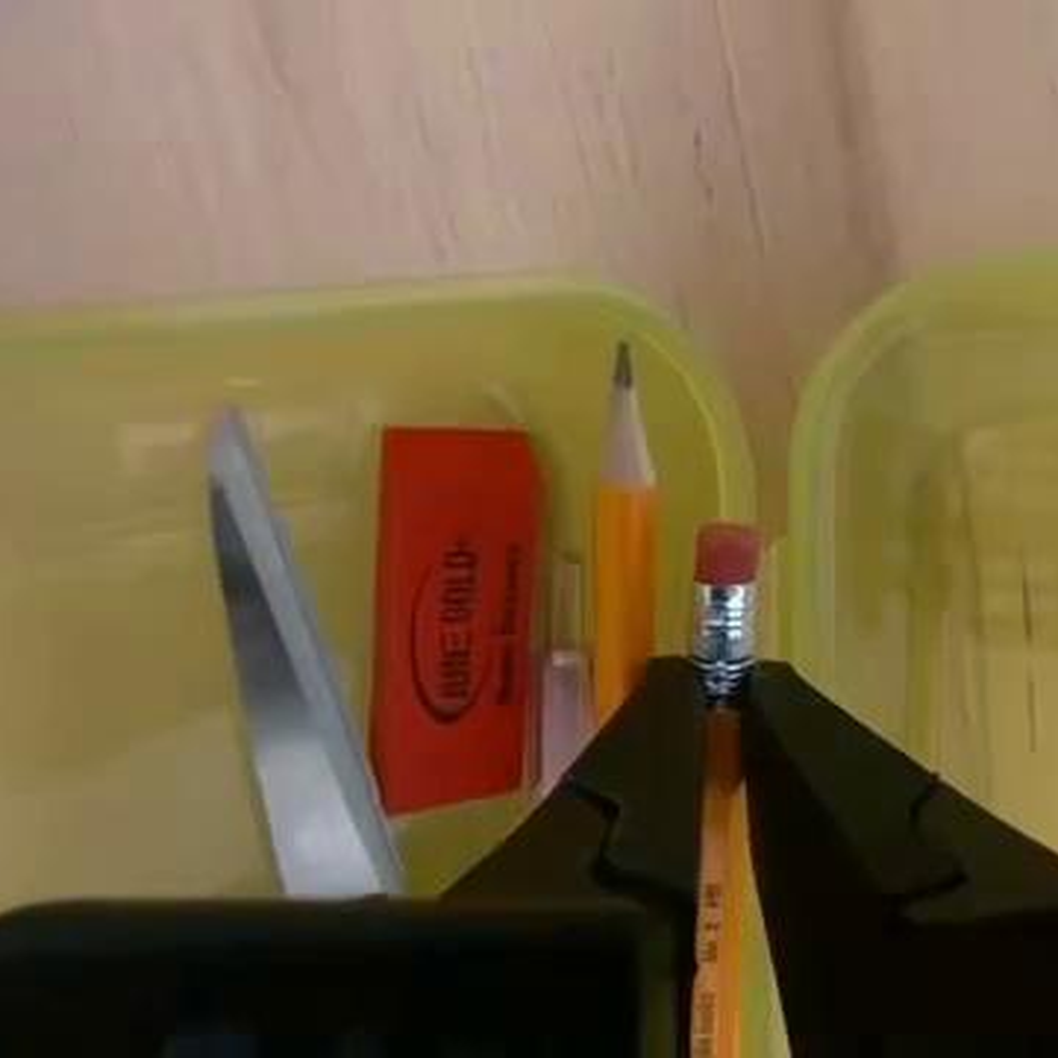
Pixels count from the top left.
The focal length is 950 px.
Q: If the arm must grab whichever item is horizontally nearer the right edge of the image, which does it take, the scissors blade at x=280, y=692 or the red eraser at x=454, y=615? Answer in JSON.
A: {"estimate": "the red eraser"}
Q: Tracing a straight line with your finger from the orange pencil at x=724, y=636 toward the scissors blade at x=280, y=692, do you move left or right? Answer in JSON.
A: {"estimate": "left"}
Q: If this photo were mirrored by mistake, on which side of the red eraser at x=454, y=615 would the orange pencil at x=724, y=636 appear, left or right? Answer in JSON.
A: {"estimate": "left"}
